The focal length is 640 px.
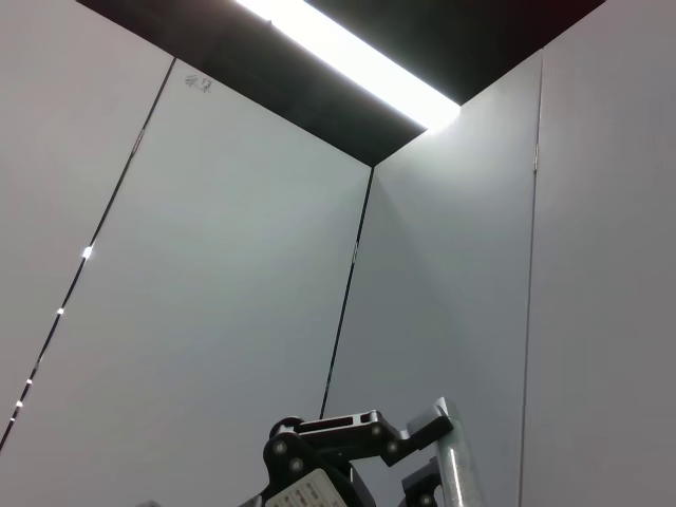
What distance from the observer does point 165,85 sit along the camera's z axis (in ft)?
3.402

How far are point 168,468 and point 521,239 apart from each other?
53.7 centimetres

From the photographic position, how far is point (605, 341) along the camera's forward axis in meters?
0.592

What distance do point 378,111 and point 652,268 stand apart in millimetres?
3033

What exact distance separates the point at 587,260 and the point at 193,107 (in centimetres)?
67.8

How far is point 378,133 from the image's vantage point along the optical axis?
367.7cm

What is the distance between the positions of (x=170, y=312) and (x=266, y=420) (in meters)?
0.210

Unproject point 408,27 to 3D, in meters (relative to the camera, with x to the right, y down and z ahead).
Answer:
(0.295, -1.063, 3.015)

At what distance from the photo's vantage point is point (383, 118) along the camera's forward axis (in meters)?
3.553

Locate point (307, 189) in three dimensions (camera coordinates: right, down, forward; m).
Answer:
(-0.065, -0.114, 1.120)

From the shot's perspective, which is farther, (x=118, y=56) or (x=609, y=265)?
(x=118, y=56)

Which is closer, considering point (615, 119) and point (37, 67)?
point (615, 119)

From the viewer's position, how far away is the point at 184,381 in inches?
35.03

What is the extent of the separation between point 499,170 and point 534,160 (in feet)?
0.218

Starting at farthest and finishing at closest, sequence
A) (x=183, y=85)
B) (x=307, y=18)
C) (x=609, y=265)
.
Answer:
(x=307, y=18) → (x=183, y=85) → (x=609, y=265)

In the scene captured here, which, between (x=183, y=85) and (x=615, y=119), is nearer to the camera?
(x=615, y=119)

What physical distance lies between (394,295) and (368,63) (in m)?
2.358

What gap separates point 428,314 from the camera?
33.85 inches

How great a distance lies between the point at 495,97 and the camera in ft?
3.197

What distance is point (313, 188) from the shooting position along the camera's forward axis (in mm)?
1126

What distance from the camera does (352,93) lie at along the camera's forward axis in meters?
3.425

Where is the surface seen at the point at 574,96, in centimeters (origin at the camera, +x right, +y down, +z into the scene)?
(28.4, -19.7, 80.2)

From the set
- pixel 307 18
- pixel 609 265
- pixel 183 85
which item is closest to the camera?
pixel 609 265
